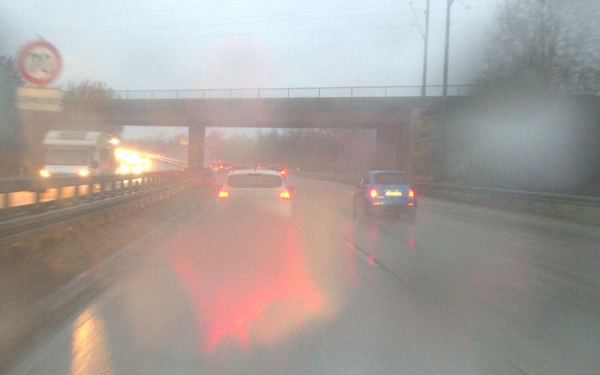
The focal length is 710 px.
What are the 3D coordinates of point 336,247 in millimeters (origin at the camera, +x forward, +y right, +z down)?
(14146, 721, 1133)

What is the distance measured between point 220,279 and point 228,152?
2453 mm

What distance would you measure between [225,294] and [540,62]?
23.6 meters

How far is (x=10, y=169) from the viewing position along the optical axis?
11804 millimetres

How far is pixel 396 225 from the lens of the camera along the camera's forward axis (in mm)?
21312

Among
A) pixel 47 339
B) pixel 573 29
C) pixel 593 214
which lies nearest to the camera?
pixel 47 339

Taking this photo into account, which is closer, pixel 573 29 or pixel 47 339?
pixel 47 339

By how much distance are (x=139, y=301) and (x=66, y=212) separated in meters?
1.91

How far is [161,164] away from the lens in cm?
1248

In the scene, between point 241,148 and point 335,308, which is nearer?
point 335,308

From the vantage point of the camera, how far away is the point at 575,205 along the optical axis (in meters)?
28.0

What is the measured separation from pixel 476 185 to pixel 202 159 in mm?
29228

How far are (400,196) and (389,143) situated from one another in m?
1.54

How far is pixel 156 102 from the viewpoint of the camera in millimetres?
12455

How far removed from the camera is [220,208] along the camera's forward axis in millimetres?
14510

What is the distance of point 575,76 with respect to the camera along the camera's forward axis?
91.6 ft

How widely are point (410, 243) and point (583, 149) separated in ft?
42.5

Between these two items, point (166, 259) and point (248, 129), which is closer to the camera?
point (166, 259)

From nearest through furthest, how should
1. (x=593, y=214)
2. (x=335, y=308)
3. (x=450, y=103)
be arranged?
(x=335, y=308)
(x=593, y=214)
(x=450, y=103)

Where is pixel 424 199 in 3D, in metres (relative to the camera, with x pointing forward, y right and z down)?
(21.44, 3.77, 0.34)

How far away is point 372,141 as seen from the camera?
21343 mm

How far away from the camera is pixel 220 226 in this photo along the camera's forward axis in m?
14.5

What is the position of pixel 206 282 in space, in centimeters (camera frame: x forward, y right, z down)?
(1425, -189, 181)
